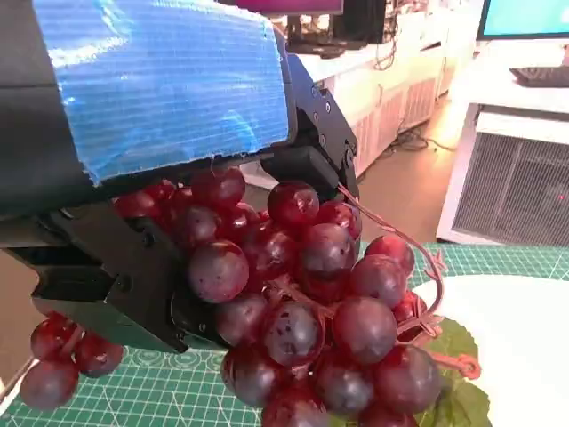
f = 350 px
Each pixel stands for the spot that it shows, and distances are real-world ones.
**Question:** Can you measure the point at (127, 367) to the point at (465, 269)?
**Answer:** about 355 millimetres

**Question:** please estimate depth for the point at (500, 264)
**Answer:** about 394 millimetres

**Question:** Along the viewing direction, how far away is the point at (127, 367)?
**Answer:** about 288 millimetres

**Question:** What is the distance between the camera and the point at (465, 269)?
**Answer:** about 388 millimetres

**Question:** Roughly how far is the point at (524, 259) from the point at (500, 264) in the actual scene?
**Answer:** about 33 millimetres

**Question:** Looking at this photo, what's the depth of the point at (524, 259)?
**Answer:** about 400 millimetres

